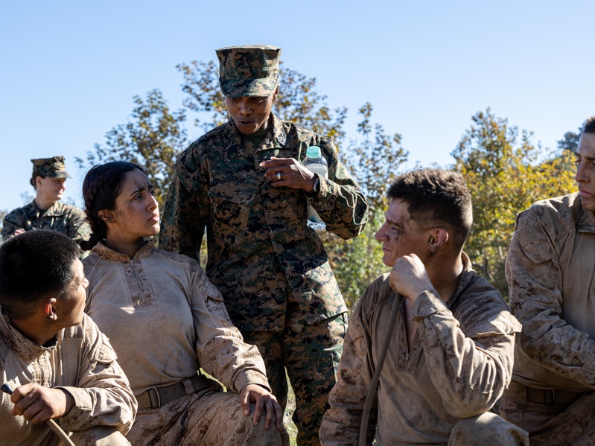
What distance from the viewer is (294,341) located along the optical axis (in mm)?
4675

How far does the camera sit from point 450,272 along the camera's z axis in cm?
357

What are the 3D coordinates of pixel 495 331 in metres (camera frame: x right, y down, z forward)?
(0.81, 0.44, 3.31)

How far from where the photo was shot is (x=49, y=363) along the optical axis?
11.0 feet

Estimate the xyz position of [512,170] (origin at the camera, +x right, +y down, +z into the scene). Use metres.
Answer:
(5.35, -1.32, 20.15)

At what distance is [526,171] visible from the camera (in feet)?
64.0

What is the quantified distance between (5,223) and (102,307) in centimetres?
543

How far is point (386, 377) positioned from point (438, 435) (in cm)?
34

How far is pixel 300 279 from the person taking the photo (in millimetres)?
4658

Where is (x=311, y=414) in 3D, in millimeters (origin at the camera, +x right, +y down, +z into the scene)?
(80, 1085, 4568)

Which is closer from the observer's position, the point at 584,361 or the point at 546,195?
the point at 584,361

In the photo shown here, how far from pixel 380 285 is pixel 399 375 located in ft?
1.37

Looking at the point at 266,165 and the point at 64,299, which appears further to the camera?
the point at 266,165

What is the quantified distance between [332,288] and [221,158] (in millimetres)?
1016

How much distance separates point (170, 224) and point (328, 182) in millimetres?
987

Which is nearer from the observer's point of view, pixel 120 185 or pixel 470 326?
pixel 470 326

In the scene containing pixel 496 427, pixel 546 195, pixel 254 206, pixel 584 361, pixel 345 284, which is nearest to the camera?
pixel 496 427

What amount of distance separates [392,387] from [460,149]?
19549 mm

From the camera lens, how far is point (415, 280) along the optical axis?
3296 mm

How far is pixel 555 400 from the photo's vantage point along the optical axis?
4.22 meters

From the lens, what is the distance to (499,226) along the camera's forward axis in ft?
59.7

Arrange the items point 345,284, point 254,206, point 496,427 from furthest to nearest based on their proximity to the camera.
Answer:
point 345,284 > point 254,206 > point 496,427

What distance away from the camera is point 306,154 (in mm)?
4867
